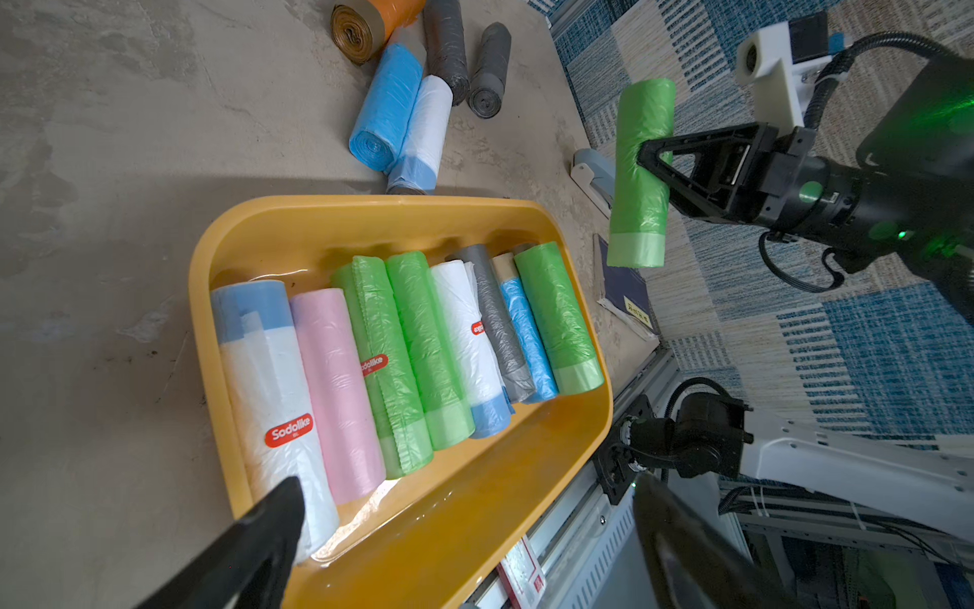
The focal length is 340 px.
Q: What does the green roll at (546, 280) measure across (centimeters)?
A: about 5 cm
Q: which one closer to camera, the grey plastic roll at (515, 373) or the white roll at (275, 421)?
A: the white roll
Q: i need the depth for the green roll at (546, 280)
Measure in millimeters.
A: about 345 mm
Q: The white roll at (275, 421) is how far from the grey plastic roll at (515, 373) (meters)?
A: about 0.20 m
